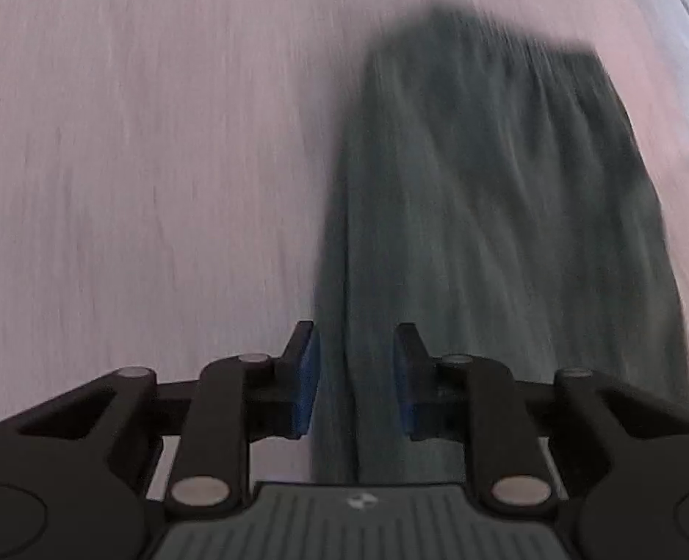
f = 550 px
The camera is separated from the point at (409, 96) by 20 centimeters.
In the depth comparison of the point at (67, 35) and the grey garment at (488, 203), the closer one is the point at (67, 35).
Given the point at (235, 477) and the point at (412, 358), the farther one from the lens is the point at (412, 358).
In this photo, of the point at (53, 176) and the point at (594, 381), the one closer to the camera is the point at (594, 381).
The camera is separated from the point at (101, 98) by 15 centimeters.
